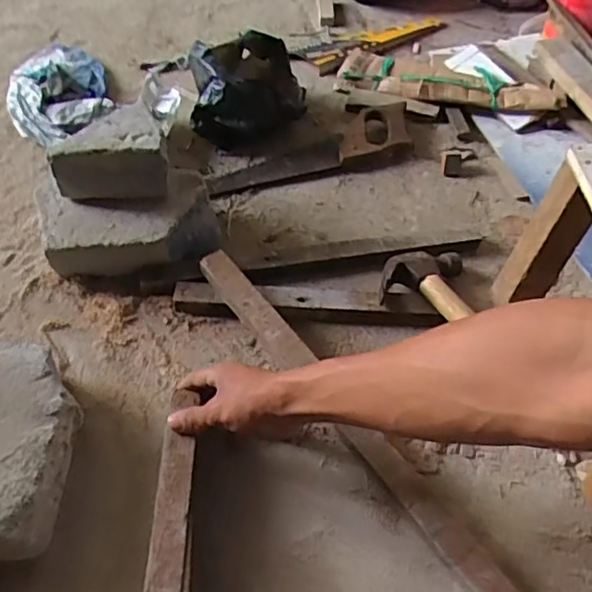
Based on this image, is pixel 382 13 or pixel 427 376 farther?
pixel 382 13

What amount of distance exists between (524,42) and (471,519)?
0.840 meters

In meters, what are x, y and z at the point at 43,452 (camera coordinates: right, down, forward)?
(-0.225, 0.140, 0.538)

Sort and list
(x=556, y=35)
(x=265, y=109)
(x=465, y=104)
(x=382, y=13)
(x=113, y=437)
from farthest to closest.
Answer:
(x=382, y=13), (x=556, y=35), (x=465, y=104), (x=265, y=109), (x=113, y=437)

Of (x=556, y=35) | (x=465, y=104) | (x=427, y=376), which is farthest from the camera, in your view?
(x=556, y=35)

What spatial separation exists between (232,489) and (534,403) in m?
0.335

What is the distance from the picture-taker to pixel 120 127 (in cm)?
70.0

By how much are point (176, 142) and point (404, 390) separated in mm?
624

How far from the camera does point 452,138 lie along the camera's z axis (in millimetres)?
918

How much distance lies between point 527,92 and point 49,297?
74.4 centimetres

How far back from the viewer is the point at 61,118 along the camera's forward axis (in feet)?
2.868

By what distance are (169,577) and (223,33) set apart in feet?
3.076

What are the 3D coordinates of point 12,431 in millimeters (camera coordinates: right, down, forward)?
(-255, 122, 543)

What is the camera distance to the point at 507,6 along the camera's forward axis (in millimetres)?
1170

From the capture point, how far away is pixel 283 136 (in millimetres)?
855

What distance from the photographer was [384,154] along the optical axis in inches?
34.11

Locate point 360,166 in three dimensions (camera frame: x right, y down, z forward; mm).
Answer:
(92, -186, 864)

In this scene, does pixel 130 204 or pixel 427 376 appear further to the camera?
pixel 130 204

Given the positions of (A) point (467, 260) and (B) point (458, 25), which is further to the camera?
(B) point (458, 25)

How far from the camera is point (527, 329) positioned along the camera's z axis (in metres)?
0.346

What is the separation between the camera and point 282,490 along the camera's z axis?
0.583 meters

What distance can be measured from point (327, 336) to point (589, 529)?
0.320m

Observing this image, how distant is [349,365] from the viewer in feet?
1.476
